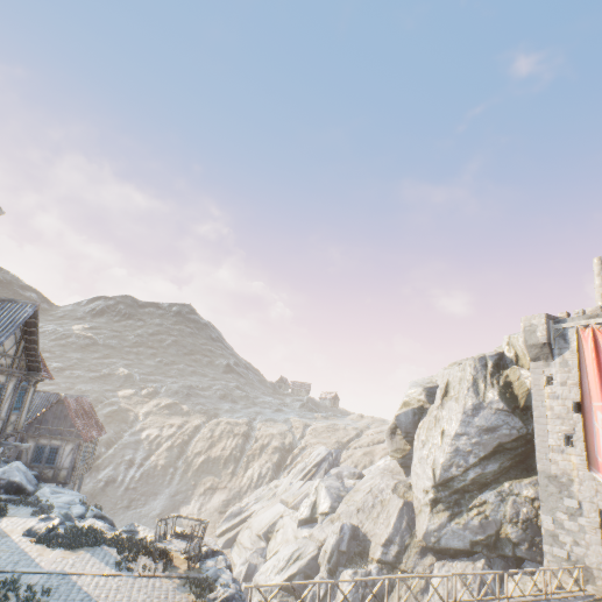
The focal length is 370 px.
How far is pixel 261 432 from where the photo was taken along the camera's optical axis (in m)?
67.9

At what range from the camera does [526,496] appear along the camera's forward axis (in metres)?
24.1

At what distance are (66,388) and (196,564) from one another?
224ft

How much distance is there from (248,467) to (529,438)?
4244cm

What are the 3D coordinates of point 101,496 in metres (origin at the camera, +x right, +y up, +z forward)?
(-25.14, -24.67, 45.98)

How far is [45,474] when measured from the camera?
26.1 meters

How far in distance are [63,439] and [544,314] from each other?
3428 centimetres

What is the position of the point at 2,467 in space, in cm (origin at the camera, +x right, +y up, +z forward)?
(-1918, -1072, 2322)

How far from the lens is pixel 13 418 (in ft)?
62.2

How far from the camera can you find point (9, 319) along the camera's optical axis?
15090 millimetres

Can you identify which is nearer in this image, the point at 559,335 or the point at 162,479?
the point at 559,335

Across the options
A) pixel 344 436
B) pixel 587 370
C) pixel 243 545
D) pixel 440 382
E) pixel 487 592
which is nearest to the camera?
pixel 587 370

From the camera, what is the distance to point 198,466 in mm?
55610

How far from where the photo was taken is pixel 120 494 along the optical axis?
47.1 m

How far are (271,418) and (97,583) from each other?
6591 centimetres

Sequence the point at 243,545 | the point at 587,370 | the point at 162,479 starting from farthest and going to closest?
the point at 162,479, the point at 243,545, the point at 587,370

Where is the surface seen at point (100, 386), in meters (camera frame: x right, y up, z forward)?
(-42.11, -17.93, 76.49)

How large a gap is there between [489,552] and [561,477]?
7589 millimetres

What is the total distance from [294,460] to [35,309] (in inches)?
2000

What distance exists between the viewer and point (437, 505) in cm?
2755

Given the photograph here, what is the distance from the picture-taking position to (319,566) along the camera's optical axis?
104 ft

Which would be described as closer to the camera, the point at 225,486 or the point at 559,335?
the point at 559,335

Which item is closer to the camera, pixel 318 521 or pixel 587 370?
pixel 587 370
